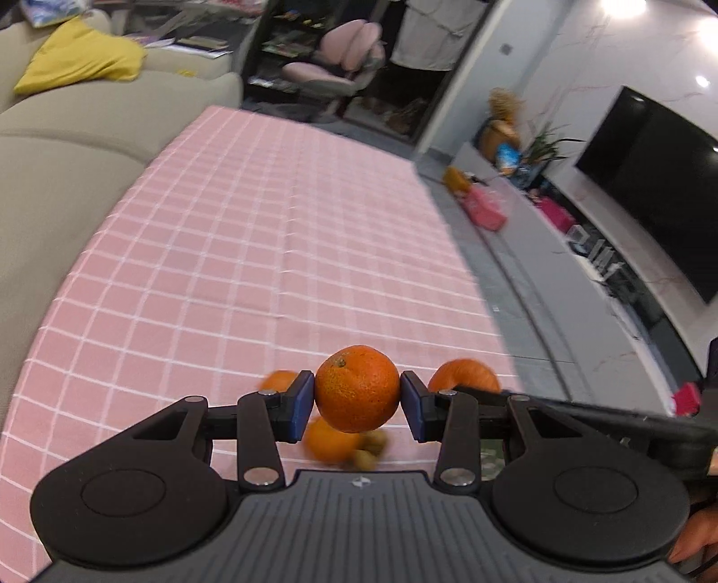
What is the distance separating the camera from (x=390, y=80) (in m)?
3.029

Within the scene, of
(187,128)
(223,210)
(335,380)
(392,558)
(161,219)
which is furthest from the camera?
(187,128)

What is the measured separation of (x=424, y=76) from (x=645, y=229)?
262.5 cm

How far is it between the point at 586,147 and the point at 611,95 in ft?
1.600

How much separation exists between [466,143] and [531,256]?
131.3cm

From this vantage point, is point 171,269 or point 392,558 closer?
point 392,558

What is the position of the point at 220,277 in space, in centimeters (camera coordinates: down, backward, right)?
(-2.5, -35.8, -16.0)

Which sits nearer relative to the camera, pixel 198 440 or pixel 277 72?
pixel 198 440

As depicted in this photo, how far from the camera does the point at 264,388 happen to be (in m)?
0.261

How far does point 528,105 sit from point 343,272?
8.819 ft

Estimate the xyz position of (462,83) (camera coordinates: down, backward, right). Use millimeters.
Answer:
(-1835, -2323, 864)

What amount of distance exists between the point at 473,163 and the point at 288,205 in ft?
7.671

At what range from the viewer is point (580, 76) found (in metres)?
1.631

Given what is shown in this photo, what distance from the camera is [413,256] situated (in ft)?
1.837

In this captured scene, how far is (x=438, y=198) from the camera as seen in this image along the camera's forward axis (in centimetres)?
206.4

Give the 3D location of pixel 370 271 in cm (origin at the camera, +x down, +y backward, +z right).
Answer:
(-3.9, -48.0, 1.4)

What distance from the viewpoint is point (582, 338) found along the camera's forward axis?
1364 mm

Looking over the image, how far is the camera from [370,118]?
3099mm

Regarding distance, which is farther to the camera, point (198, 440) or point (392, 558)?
point (198, 440)

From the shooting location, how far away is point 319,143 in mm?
780

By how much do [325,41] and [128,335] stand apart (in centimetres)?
228.9

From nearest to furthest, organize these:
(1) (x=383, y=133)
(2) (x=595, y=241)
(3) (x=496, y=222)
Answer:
1. (2) (x=595, y=241)
2. (3) (x=496, y=222)
3. (1) (x=383, y=133)

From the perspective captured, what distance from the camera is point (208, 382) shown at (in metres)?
0.269
